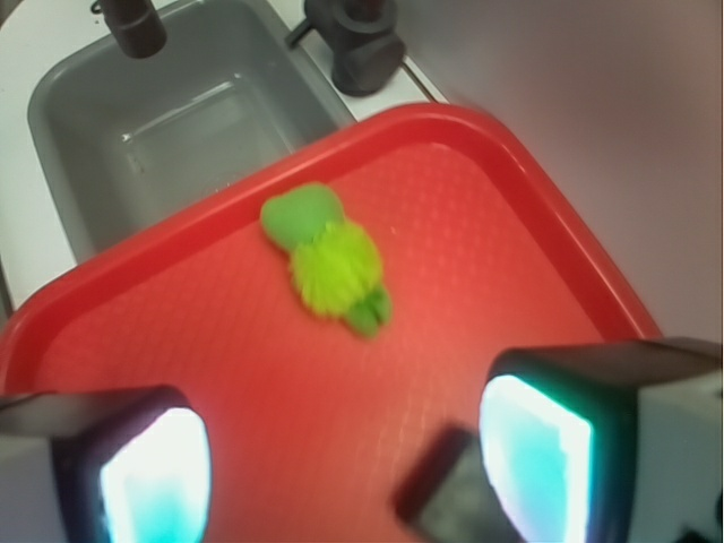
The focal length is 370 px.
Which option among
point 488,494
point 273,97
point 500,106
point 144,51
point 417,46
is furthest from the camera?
point 273,97

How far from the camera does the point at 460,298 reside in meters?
0.18

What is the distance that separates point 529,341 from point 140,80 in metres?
0.30

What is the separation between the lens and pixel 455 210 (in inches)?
7.62

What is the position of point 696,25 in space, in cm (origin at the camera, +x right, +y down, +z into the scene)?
(11.6, -8.3, 10.1)

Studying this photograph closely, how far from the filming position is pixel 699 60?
106mm

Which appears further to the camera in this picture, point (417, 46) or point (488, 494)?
point (417, 46)

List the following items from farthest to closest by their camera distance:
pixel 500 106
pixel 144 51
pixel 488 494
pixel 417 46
pixel 417 46, pixel 500 106, pixel 144 51, pixel 488 494

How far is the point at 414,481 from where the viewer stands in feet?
0.52

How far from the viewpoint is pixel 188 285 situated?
7.21 inches

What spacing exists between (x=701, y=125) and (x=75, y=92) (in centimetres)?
33.8

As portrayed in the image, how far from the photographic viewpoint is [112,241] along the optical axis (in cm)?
22.0

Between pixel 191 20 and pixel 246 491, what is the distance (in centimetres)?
29.5

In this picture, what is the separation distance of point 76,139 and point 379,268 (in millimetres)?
228

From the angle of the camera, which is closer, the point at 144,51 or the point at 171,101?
the point at 144,51

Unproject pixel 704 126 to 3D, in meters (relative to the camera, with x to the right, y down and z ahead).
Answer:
(0.127, -0.053, 0.116)

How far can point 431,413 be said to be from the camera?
167 mm

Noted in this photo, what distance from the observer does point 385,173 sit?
0.20 meters

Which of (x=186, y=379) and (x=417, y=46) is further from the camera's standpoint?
(x=417, y=46)

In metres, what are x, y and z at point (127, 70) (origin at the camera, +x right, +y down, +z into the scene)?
(-0.151, -0.144, 0.246)

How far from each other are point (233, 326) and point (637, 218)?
19.0cm

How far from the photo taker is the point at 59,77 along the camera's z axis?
0.740 ft

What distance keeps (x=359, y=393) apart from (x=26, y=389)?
16.2 cm
